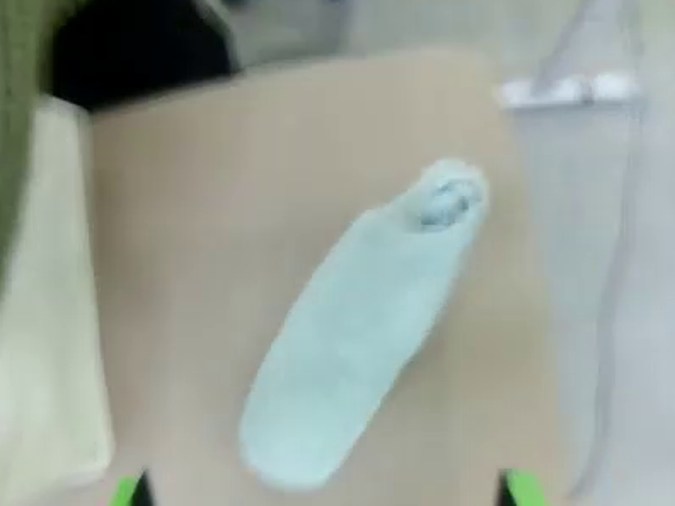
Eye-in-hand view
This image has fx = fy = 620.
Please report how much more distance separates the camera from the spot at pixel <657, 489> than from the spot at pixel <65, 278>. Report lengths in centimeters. 79.8
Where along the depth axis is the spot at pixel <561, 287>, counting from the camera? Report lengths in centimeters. 127.3
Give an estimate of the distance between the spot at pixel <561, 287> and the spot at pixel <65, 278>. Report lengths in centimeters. 110.3
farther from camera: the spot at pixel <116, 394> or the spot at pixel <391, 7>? spot at pixel <391, 7>
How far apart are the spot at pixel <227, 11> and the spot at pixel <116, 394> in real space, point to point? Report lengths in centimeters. 120.8
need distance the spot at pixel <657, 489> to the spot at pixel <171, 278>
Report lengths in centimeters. 124.5
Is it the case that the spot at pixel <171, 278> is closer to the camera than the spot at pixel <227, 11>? Yep
